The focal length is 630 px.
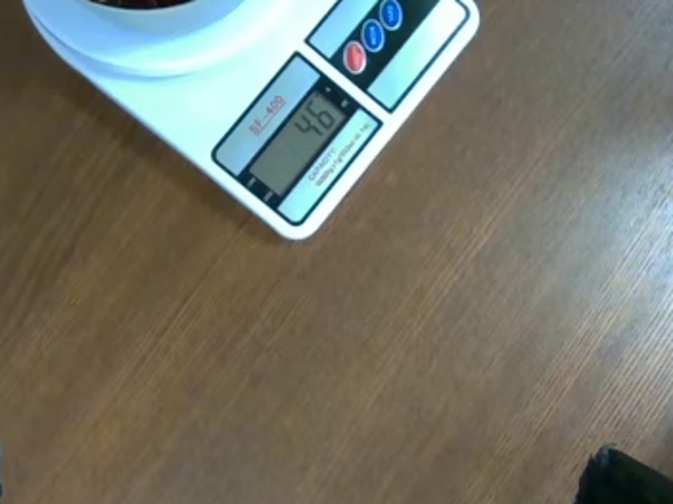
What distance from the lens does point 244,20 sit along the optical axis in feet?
0.95

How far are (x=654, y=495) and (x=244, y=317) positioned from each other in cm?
24.4

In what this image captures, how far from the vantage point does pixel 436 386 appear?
312 mm

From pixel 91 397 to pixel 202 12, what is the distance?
7.44 inches

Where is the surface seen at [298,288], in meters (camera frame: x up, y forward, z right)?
(-0.018, 0.313, -0.020)

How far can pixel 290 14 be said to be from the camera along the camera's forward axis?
0.997 feet

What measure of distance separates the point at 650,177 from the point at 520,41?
0.10 metres

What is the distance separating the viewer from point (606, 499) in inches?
3.66

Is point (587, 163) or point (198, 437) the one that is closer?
point (198, 437)

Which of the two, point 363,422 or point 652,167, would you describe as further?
point 652,167

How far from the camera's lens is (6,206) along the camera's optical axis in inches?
12.15

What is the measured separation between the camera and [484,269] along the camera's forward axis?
0.32 m

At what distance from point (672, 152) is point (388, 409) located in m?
0.20

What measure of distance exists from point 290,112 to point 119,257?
112 mm

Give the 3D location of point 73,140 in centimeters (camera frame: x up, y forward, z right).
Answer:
(5.7, 31.5, -13.6)

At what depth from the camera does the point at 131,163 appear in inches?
12.39

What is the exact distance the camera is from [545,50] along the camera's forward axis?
335mm

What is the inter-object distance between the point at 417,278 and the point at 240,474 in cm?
13.0

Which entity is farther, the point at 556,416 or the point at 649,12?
the point at 649,12

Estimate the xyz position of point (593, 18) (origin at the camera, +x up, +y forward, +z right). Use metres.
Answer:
(0.124, 0.339, 0.136)

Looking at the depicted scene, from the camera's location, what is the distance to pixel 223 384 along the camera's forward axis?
305 millimetres
